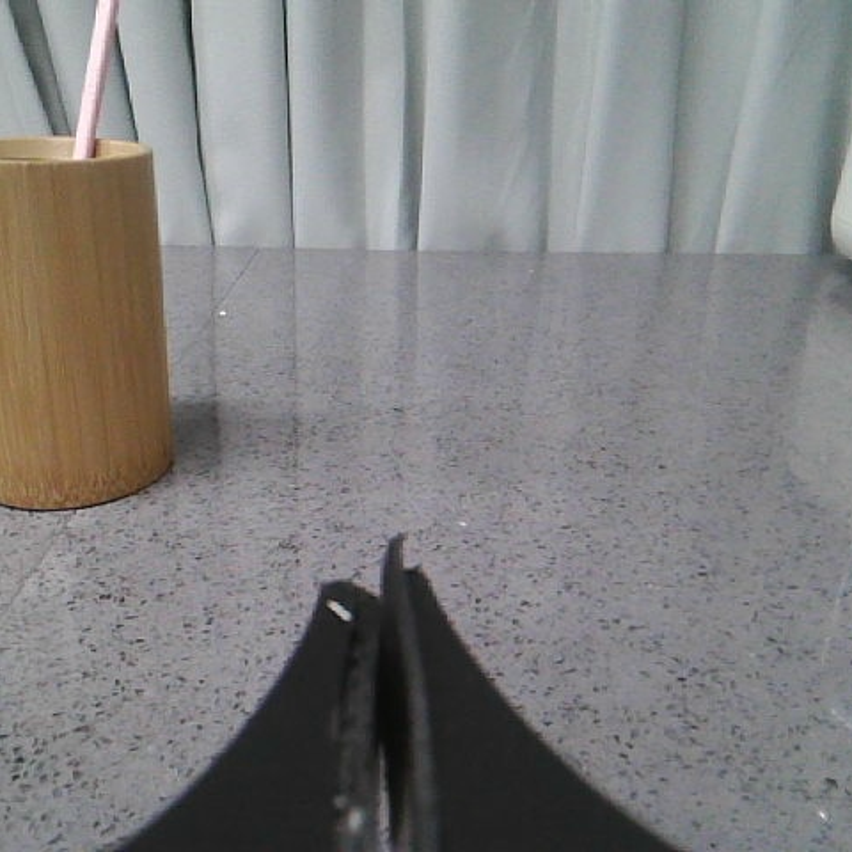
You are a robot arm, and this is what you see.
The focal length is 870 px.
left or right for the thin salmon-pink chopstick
Left.

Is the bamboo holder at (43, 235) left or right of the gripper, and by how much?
Left 0.112 m.

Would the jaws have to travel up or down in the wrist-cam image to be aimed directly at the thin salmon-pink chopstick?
Up.

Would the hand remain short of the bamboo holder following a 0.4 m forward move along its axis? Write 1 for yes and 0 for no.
0

